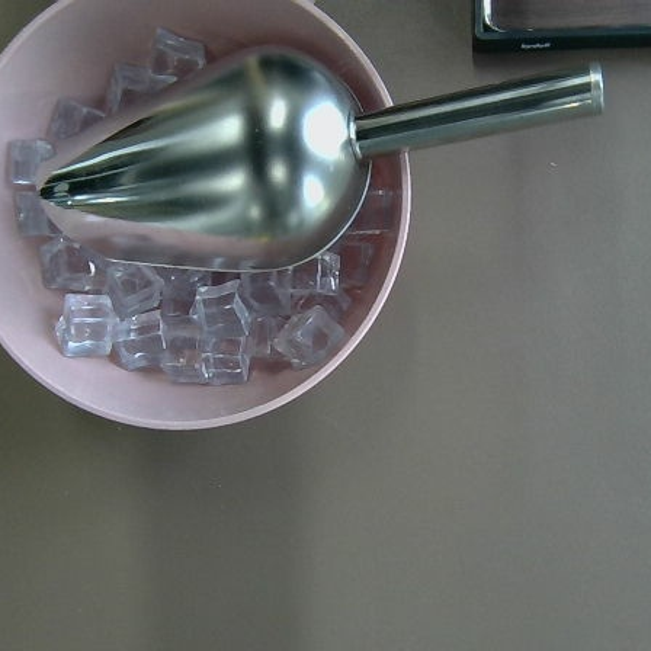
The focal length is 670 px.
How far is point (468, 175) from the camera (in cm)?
38.0
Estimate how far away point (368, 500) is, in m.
0.382
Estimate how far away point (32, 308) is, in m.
0.319
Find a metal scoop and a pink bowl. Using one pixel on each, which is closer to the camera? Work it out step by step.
Metal scoop: at (236, 173), depth ≈ 27.4 cm
Pink bowl: at (64, 54), depth ≈ 31.0 cm
Depths: 27.4 < 31.0
Closer: metal scoop
